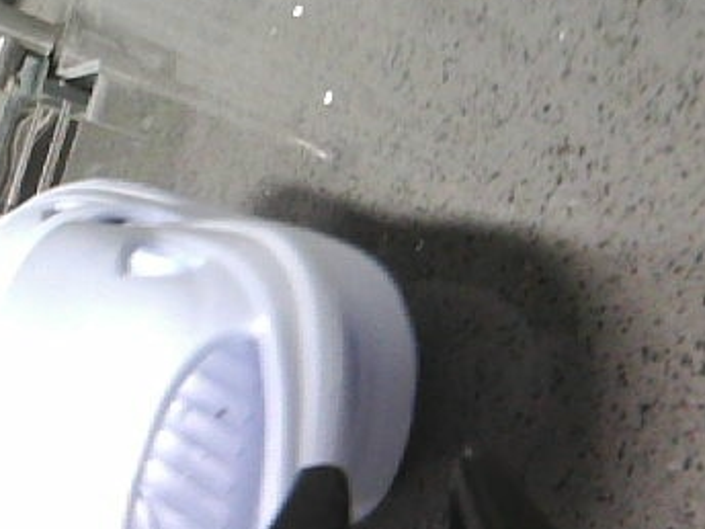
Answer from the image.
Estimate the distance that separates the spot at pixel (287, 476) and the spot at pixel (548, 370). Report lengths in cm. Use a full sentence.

The 3D distance between the spot at pixel (287, 476) and the spot at pixel (548, 370) comes to 7.0 cm.

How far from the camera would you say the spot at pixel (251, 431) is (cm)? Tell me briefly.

The depth of the spot at pixel (251, 431) is 21.9 cm.

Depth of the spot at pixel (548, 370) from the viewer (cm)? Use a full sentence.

The range from the camera to the spot at pixel (548, 370) is 24.3 cm.

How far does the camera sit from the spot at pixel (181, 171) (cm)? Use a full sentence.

In camera coordinates, the spot at pixel (181, 171) has a depth of 57.6 cm.

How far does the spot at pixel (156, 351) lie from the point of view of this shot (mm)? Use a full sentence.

The distance between the lens and the spot at pixel (156, 351) is 235 mm.

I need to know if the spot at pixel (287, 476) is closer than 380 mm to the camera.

Yep

